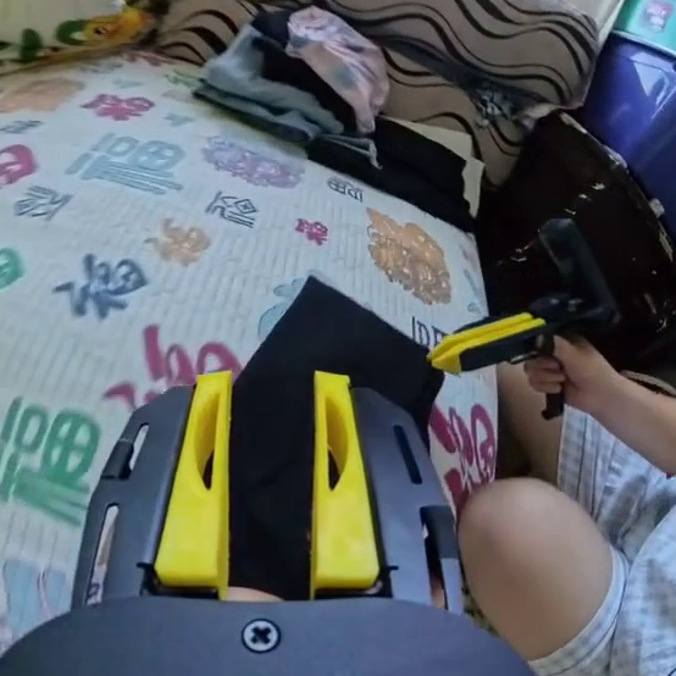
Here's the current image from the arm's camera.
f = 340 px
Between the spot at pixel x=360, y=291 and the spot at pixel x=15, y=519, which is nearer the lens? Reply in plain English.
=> The spot at pixel x=15, y=519 is closer to the camera.
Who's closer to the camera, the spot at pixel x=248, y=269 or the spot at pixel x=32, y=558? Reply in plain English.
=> The spot at pixel x=32, y=558 is the nearer one.
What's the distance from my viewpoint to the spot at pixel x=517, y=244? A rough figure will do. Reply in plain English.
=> Around 93 centimetres.
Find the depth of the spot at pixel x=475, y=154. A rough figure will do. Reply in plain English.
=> It's 98 centimetres away.
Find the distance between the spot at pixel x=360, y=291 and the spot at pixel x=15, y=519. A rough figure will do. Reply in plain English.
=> Just about 52 centimetres.
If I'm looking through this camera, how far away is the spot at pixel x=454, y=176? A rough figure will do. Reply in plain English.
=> It's 88 centimetres away.
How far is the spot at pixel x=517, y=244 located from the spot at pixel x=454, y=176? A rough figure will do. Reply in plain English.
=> roughly 27 centimetres
